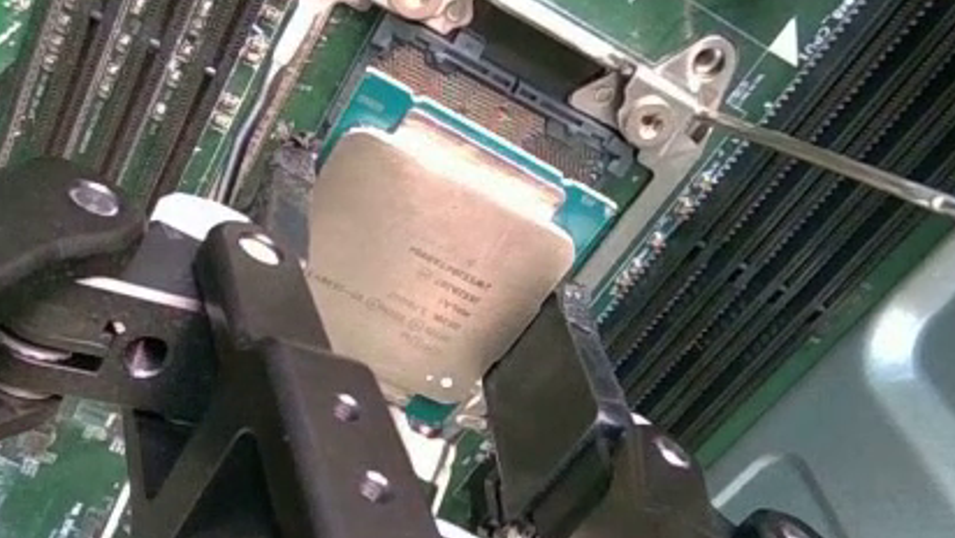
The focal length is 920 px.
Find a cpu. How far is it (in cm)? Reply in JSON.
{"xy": [432, 251], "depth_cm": 14.5}
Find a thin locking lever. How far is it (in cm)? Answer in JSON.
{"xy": [907, 191], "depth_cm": 11.7}
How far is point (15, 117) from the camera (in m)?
0.159
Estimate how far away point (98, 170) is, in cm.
16.6
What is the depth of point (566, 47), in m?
0.156
